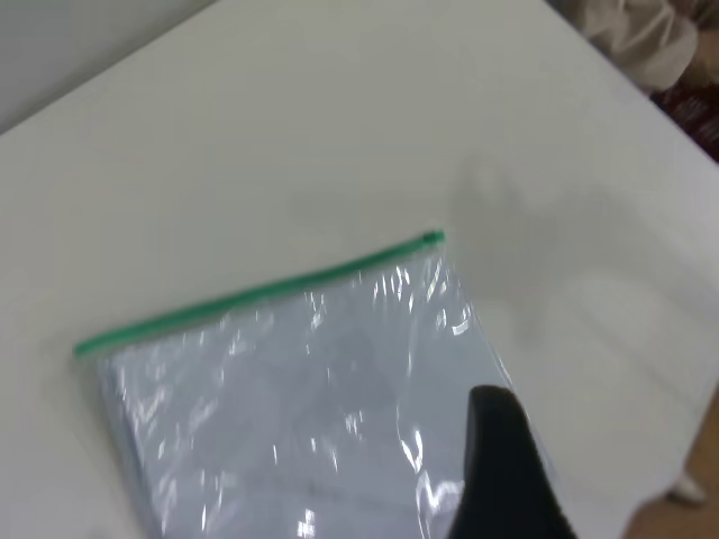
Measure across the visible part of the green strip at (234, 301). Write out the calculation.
True size ≈ 30.3 cm
Edges: (73, 351), (444, 237)
Size in pixels = √((444 - 73)² + (351 - 237)²) = 388 px
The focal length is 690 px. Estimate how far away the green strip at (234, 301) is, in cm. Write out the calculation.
Depth = focal length · true size / size in pixels = 690 · 30.3 / 388 = 53.9 cm
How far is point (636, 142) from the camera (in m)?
0.707
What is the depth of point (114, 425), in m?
0.470
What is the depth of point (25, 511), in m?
0.435
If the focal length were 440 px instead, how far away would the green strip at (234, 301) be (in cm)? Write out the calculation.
Depth = focal length · true size / size in pixels = 440 · 30.3 / 388 = 34.4 cm
